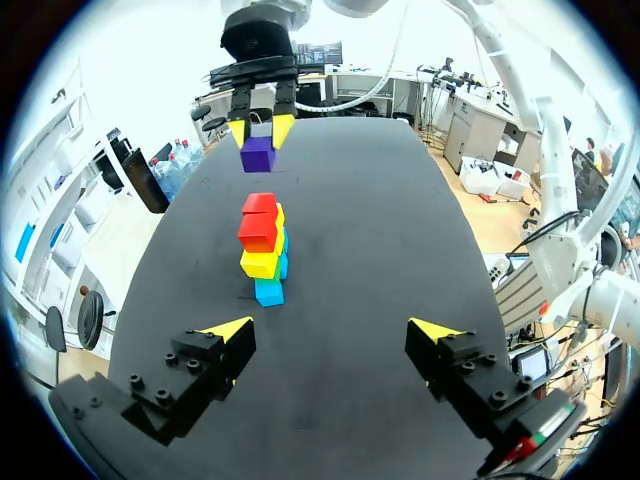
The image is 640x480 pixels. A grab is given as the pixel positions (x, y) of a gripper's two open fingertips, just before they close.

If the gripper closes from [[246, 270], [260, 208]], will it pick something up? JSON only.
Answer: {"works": false, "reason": "blocked"}

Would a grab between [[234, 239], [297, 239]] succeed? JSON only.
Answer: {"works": true}

